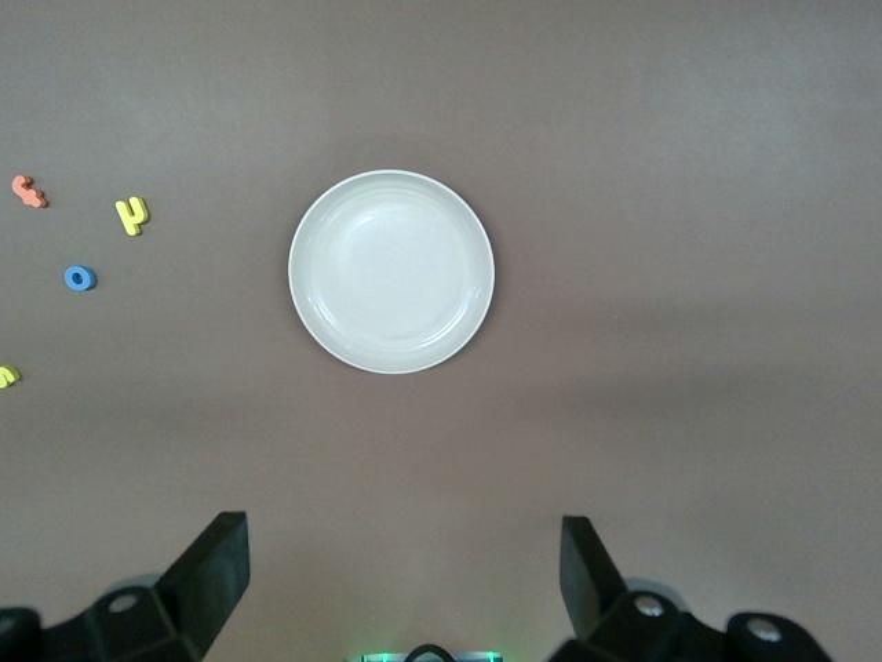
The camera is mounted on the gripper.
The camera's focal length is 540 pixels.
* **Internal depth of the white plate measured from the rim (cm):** 1.7 cm
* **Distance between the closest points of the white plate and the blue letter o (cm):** 20.0 cm
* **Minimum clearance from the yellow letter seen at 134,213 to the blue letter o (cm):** 5.6 cm
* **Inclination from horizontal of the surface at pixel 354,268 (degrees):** 3 deg
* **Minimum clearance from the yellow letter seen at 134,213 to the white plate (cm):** 14.6 cm
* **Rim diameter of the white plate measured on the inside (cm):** 18.6 cm
